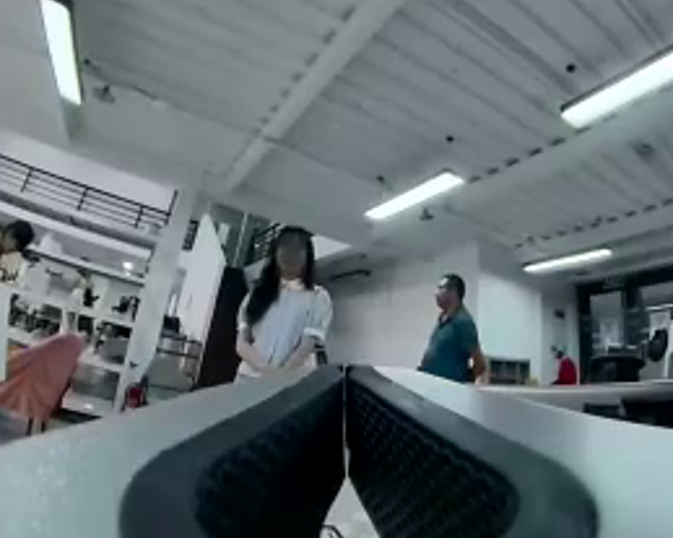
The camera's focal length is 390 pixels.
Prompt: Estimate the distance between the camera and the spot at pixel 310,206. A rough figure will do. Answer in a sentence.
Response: The z-distance from the camera to the spot at pixel 310,206 is 5.0 m.

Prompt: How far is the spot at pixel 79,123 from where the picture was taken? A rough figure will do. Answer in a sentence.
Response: From the viewpoint of this photo, the spot at pixel 79,123 is 3.7 m away.

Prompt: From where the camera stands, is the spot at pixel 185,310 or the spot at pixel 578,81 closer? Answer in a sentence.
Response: Looking at the spot at pixel 185,310 and the spot at pixel 578,81, the camera sits closer to the spot at pixel 578,81.

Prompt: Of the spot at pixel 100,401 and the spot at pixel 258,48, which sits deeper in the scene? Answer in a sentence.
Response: From the camera's viewpoint, the farther of the spot at pixel 100,401 and the spot at pixel 258,48 is the spot at pixel 100,401.

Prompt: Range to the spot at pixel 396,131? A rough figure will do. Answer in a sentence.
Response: The camera sees the spot at pixel 396,131 at a depth of 3.1 m.

